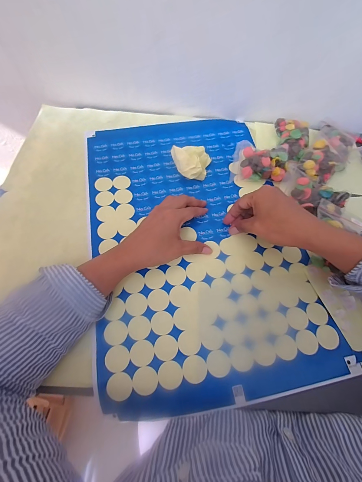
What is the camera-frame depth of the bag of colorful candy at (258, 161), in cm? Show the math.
Opposite edges: (229, 164), (286, 164)
Real size across the line of sight ≈ 10.2 cm
Size in pixels = 286 - 229 = 57 px
Focal length ≈ 230 px
Depth = focal length · real size / size in pixels = 230 · 10.2 / 57 = 41.2 cm
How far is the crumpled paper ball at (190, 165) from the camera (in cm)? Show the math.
Opposite edges: (172, 160), (211, 160)
Real size across the line of sight ≈ 6.7 cm
Size in pixels = 211 - 172 = 39 px
Depth = focal length · real size / size in pixels = 230 · 6.7 / 39 = 39.5 cm
